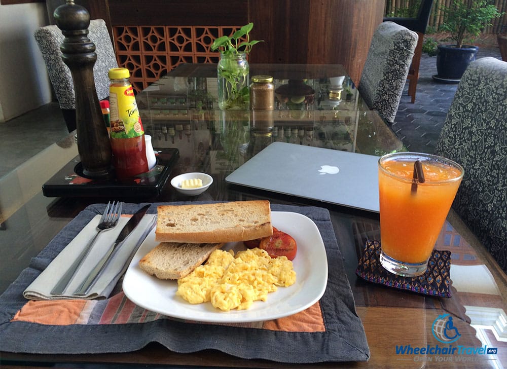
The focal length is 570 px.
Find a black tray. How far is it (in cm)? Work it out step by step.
Location: (111, 186)
Edge pixels: (42, 189), (170, 172)
Apparent size = √((170 − 42)² + (189 − 172)²) = 129 px
Actual size ≈ 21.1 cm
Distance = focal length × actual size / apparent size = 570 × 21.1 / 129 = 93.2 cm
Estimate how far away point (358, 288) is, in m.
0.72
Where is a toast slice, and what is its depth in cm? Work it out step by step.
Location: (214, 222)
Edge pixels: (157, 225), (270, 218)
Apparent size = √((270 − 157)² + (225 − 218)²) = 113 px
Actual size ≈ 15.7 cm
Distance = focal length × actual size / apparent size = 570 × 15.7 / 113 = 79.2 cm
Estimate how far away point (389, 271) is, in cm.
74.2
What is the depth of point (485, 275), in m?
0.75
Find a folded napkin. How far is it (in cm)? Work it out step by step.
Location: (91, 261)
Edge pixels: (28, 299), (154, 219)
Apparent size = √((154 − 28)² + (299 − 219)²) = 149 px
Actual size ≈ 19.7 cm
Distance = focal length × actual size / apparent size = 570 × 19.7 / 149 = 75.4 cm
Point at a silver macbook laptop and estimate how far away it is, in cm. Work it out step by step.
Location: (314, 174)
Edge pixels: (230, 174), (377, 183)
Apparent size = √((377 − 230)² + (183 − 174)²) = 147 px
Actual size ≈ 25.5 cm
Distance = focal length × actual size / apparent size = 570 × 25.5 / 147 = 98.9 cm
